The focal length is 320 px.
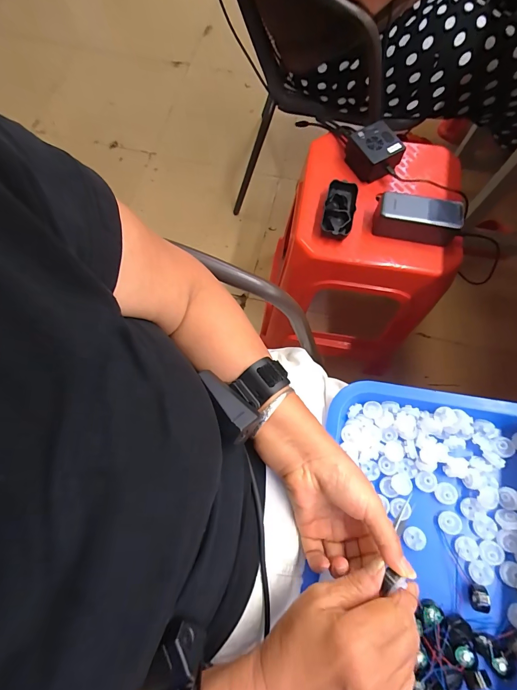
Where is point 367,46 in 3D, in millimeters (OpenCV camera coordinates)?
(231, -634, 690)

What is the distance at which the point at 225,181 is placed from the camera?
1.549 m

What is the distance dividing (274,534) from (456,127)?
177.3 cm

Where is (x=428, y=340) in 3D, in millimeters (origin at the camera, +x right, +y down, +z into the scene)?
(535, -14, 1020)

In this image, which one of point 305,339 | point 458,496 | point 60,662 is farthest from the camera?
point 305,339

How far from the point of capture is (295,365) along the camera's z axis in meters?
0.436

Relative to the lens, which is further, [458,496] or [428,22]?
[428,22]

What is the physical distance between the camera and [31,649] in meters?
0.165

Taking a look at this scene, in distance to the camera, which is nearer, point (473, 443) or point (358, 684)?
point (358, 684)

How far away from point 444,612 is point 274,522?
0.605ft

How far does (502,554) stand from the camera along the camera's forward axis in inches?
12.43

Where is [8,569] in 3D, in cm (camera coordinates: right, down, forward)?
(-12.9, 11.6, 16.7)

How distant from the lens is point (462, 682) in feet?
0.964

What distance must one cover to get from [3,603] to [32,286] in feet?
0.533

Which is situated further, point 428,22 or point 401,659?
point 428,22

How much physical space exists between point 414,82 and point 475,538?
2.879 ft

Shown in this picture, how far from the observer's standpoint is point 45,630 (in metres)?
0.169

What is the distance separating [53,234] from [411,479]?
393mm

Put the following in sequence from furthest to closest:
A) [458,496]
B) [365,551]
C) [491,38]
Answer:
[491,38], [458,496], [365,551]

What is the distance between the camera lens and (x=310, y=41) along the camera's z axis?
679 millimetres

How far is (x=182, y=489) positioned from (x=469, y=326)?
1.122 metres

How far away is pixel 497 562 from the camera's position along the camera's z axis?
1.029 feet

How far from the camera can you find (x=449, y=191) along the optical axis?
0.589 m
